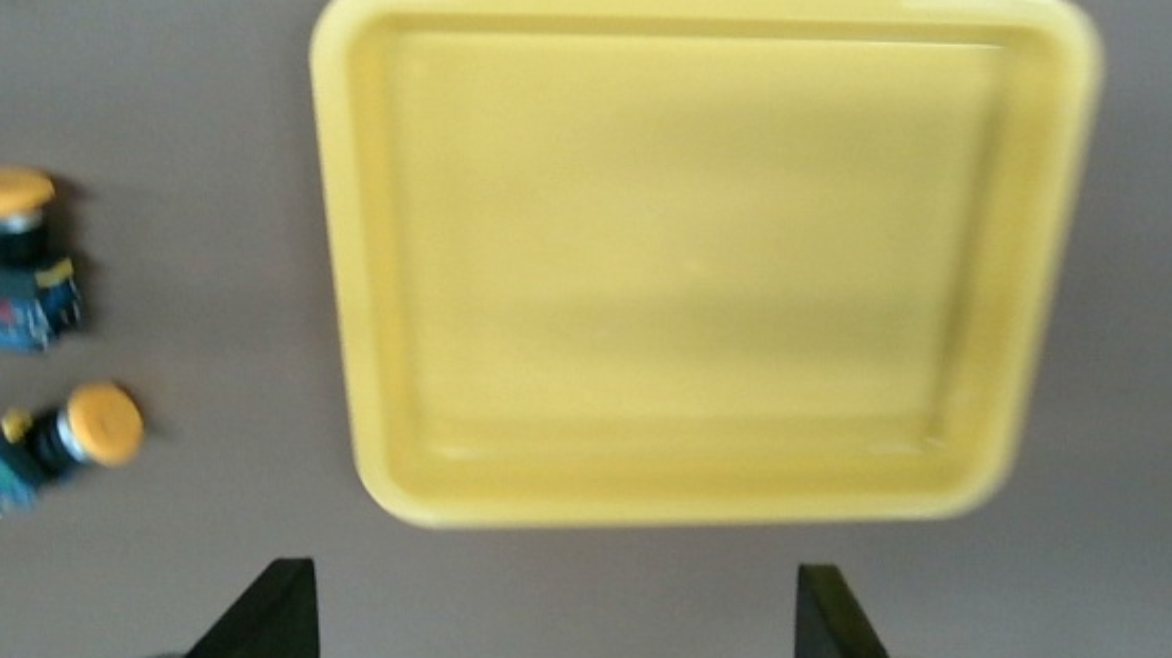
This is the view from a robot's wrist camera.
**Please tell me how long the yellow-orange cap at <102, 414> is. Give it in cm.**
It's about 4.2 cm long.

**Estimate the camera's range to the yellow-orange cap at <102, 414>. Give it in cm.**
About 38.9 cm.

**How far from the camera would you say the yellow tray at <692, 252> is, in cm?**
It's 39.4 cm away.

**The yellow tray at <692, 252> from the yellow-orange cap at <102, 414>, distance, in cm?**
About 29.5 cm, straight-line.

